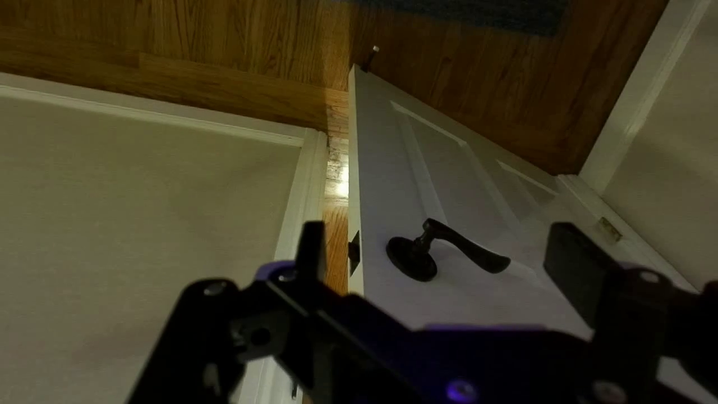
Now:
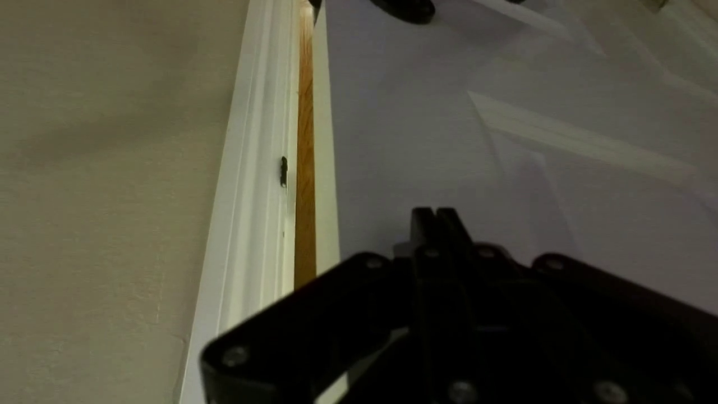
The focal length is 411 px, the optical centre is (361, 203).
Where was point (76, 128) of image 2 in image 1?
[135, 331]
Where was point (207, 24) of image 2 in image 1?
[250, 241]
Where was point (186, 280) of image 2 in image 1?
out of view
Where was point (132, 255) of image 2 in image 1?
out of view
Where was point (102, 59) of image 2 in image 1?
[165, 269]
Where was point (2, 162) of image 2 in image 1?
[71, 360]
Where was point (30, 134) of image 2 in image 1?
[97, 335]
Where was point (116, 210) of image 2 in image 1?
out of view
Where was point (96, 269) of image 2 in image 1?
out of view
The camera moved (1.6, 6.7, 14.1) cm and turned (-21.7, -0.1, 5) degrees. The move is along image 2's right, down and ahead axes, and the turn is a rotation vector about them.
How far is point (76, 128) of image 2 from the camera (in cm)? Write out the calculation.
In image 1: (135, 331)
Lens distortion: small
Without the rotation = (135, 331) rotated by (21.7, 0.1, -5) degrees = (152, 190)
Disparity in x = 152 − 76 = 76 px
Pixels from centre = 152 − 361 = -209 px
Depth = (focal length × move right − pixels from centre × move ahead) / disparity = (411 × 1.6 − (-209) × 14.1) / 76 = (657.6 − (-2946.9)) / 76 = 3604.5 / 76 = 47.4 cm
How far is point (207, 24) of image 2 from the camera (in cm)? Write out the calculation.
In image 1: (250, 241)
Lens distortion: small
Without the rotation = (250, 241) rotated by (21.7, 0.1, -5) degrees = (244, 92)
Disparity in y = 92 − 24 = 68 px
Pixels from centre = 92 − 203 = -111 px
Depth = (focal length × move down − pixels from centre × move ahead) / disparity = (411 × 6.7 − (-111) × 14.1) / 68 = (2753.7 − (-1565.1)) / 68 = 4318.8 / 68 = 63.5 cm
